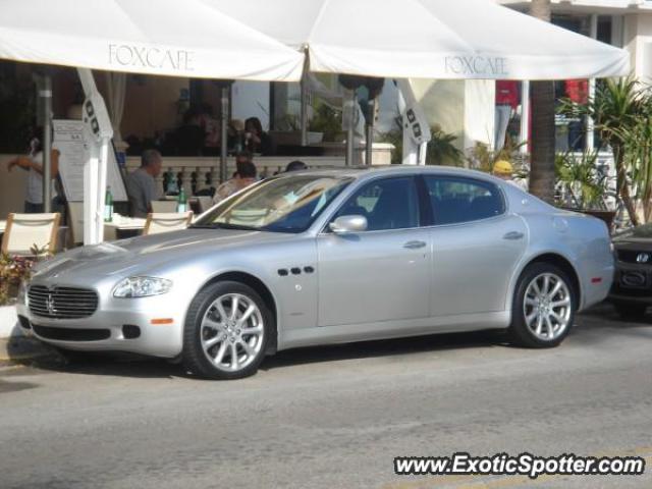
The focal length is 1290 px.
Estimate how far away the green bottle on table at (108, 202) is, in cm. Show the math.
Edges: (108, 187), (106, 221)
True size: about 37.6 cm
Apparent size = sqrt((108 - 106)^2 + (221 - 187)^2) = 34 px
Depth = focal length * true size / apparent size = 1290 * 37.6 / 34 = 1426.6 cm
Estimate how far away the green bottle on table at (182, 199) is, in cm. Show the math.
Edges: (182, 186), (179, 213)
True size: about 29.6 cm
Apparent size = sqrt((182 - 179)^2 + (213 - 186)^2) = 27 px
Depth = focal length * true size / apparent size = 1290 * 29.6 / 27 = 1414.2 cm
